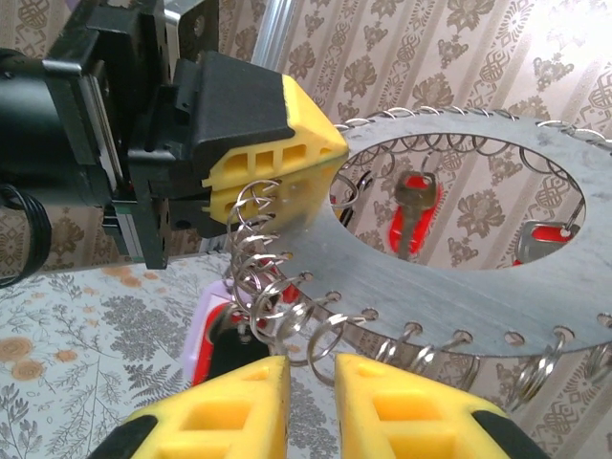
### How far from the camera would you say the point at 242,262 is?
11.9 cm

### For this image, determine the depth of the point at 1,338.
42.4 cm

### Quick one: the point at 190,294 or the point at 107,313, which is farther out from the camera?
The point at 190,294

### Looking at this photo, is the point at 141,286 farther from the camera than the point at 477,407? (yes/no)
Yes

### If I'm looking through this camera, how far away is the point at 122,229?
14.4 cm

